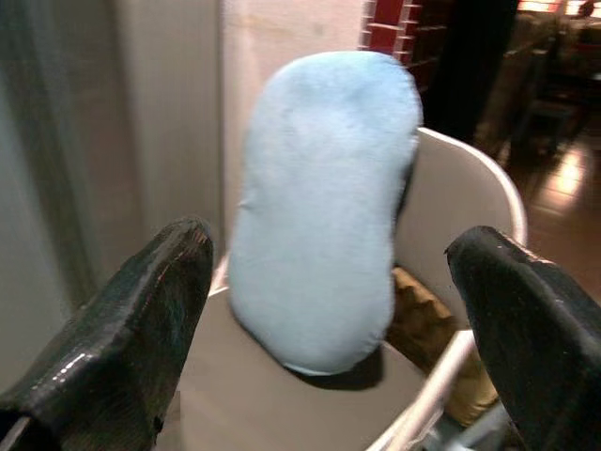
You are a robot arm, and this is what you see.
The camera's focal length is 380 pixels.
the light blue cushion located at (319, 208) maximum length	433 mm
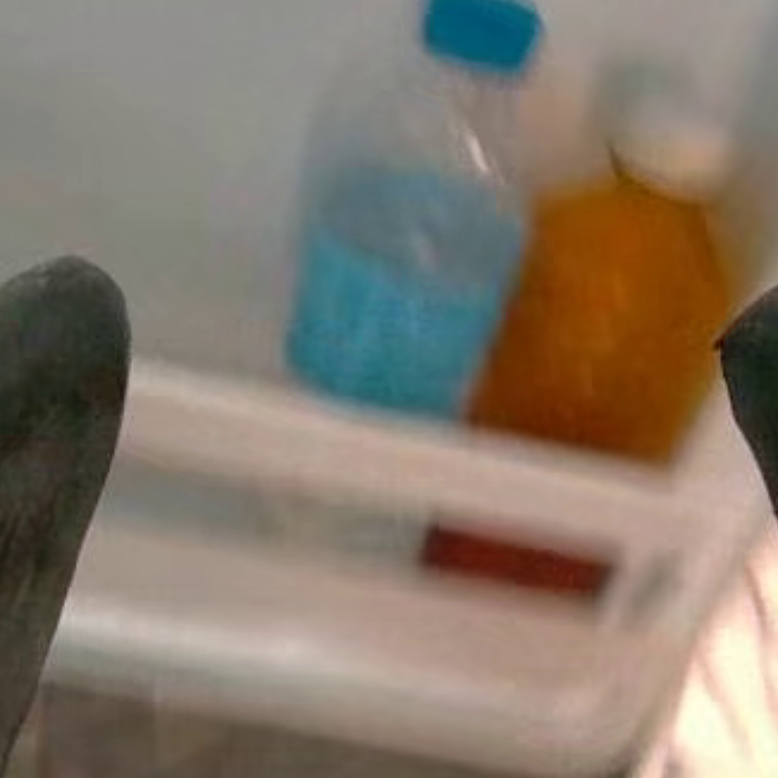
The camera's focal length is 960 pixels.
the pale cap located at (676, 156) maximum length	45 mm
